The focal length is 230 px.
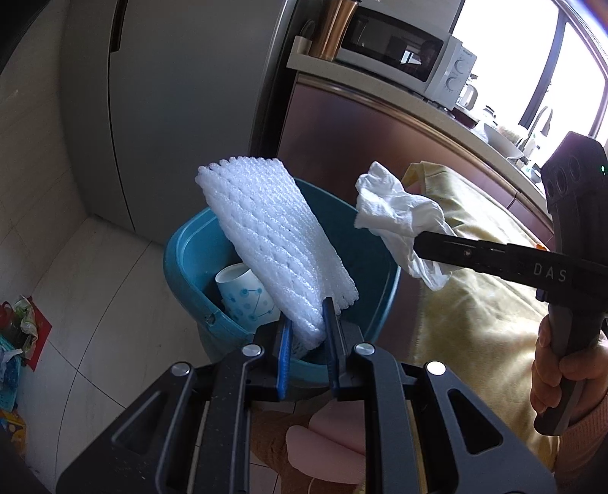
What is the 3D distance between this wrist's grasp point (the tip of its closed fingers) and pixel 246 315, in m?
0.158

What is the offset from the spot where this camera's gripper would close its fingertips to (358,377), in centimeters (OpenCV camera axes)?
(1.8, 1.0, -6.1)

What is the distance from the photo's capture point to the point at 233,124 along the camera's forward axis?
460mm

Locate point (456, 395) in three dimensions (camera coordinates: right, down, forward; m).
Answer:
(0.047, 0.047, 0.051)

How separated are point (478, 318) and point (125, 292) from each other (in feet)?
3.361

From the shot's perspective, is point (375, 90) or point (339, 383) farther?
point (375, 90)

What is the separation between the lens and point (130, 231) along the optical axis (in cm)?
87.8

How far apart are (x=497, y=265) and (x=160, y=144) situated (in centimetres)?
72.2

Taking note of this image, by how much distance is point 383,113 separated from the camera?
0.462m

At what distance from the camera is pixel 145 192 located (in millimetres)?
653

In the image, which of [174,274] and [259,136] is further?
[259,136]

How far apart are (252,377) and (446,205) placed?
29.7 cm

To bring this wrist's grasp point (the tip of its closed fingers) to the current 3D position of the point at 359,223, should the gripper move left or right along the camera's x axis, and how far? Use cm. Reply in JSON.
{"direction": "right", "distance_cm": 3.1}

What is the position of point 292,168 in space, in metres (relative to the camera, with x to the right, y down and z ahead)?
(-0.040, -0.215, 0.625)

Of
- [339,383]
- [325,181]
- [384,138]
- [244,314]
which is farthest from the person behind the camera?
[325,181]

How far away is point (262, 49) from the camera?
0.329 m

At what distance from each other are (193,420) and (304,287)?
3.06 inches

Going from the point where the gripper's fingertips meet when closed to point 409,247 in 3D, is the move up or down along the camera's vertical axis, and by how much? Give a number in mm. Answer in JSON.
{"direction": "up", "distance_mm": 34}

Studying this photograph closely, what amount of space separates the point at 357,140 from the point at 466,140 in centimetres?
29.1

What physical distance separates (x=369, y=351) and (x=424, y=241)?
9.2 cm

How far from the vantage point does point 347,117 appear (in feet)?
1.613

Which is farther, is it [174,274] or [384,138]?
[384,138]

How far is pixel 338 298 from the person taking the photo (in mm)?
131

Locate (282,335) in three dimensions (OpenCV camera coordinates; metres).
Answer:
(-0.009, 0.036, 0.088)

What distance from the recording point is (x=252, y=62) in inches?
13.83

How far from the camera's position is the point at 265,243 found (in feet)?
0.360

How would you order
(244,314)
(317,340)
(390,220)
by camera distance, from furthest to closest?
(244,314) > (390,220) > (317,340)
